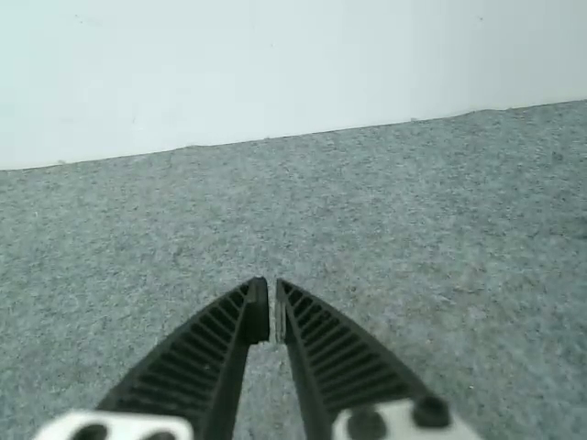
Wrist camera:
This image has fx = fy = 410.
Depth-wise, of the surface at (x=212, y=209) and the surface at (x=17, y=314), the nearer is the surface at (x=17, y=314).
Comparing how far the surface at (x=279, y=114) and the surface at (x=149, y=281) are from the camera, the nearer is the surface at (x=149, y=281).
The z-distance from the camera to the surface at (x=557, y=106) is 600 millimetres.
Along the camera's viewing axis, the surface at (x=252, y=82) is 547 millimetres out.
The camera is separated from the surface at (x=371, y=313) by 351 millimetres.
The segment joining the surface at (x=279, y=114) and the surface at (x=557, y=106) has a length of 402 millimetres.
The Euclidean distance from the surface at (x=17, y=314) to the surface at (x=371, y=313) measures 318 millimetres.
